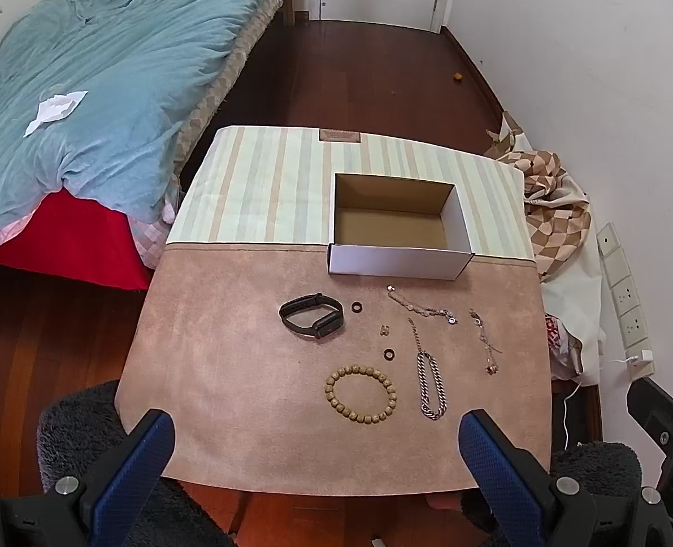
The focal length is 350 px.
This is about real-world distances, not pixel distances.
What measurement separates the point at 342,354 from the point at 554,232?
0.78 meters

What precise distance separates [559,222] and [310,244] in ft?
2.51

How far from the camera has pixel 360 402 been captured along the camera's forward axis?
0.38 m

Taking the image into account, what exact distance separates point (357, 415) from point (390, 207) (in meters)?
0.30

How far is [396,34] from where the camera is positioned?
1.94 m

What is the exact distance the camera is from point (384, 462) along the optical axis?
342 millimetres

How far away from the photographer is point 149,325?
1.314ft

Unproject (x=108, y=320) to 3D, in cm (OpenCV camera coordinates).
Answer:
(-66.4, 12.1, 84.5)

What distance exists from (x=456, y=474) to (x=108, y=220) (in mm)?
678

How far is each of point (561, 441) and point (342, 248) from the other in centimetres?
83.1

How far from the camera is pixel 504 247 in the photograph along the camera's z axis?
50.4cm

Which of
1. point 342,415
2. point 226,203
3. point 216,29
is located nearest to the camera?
point 342,415

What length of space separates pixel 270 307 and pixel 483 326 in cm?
28.4

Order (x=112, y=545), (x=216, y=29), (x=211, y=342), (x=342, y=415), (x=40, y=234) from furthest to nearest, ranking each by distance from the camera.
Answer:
(x=216, y=29), (x=40, y=234), (x=211, y=342), (x=342, y=415), (x=112, y=545)

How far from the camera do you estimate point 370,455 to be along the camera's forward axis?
34.6cm

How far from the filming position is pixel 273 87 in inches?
57.00

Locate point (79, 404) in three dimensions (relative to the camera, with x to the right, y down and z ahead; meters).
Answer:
(-0.312, 0.152, 0.313)

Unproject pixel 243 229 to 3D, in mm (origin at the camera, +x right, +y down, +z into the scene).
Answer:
(-132, -65, 484)

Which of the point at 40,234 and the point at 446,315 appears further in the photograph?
the point at 40,234

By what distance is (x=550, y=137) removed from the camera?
1.05m

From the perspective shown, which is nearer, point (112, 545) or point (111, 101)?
point (112, 545)

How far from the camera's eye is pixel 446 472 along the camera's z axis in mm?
338

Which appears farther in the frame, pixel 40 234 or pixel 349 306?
pixel 40 234
